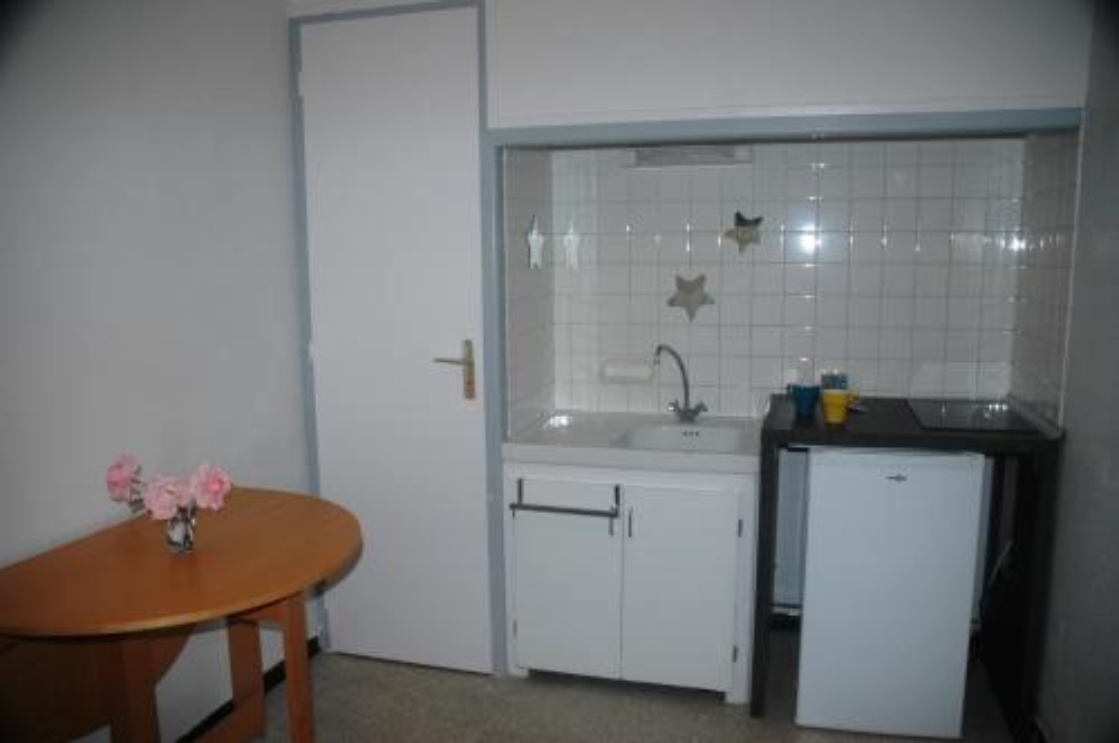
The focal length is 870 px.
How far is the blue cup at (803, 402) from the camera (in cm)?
291.2
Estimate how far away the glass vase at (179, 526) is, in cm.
218.8
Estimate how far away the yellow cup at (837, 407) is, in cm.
273.8
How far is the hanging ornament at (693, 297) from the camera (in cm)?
340.2
